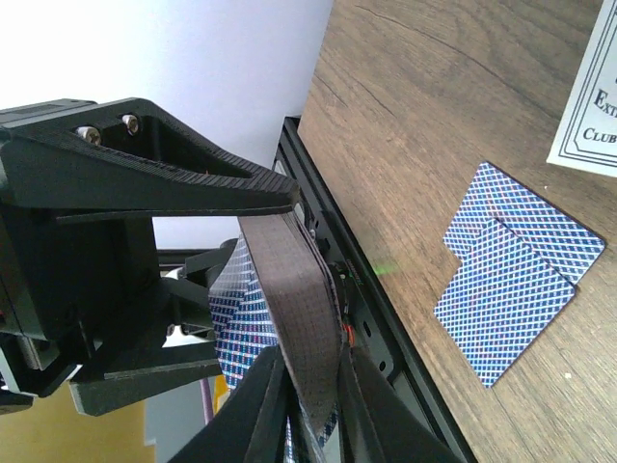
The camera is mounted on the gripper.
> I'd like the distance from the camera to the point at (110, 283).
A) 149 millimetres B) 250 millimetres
A)
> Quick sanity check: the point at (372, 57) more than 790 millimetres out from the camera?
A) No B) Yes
A)
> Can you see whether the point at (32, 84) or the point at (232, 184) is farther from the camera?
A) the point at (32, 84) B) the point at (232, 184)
A)
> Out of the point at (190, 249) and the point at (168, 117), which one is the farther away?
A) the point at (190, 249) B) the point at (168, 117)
A)
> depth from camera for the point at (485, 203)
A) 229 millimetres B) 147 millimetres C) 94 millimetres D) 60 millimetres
A)
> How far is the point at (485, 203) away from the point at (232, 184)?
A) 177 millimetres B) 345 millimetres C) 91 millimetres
A)
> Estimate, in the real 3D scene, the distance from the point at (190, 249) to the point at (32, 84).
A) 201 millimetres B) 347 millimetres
B)
